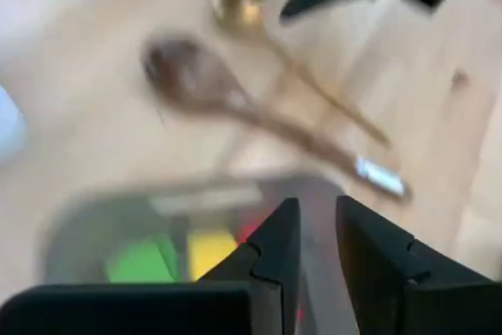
Which way and how far, horizontally and vertically, to line the fingers up with the brown wooden spoon at (192, 78)? Give it in inches.
=> left: 3.1, up: 0.7
How deep is the brown wooden spoon at (192, 78) relative to the fingertips, in the gripper's pointing direction? Give it in inches. Number only.
=> 6.3
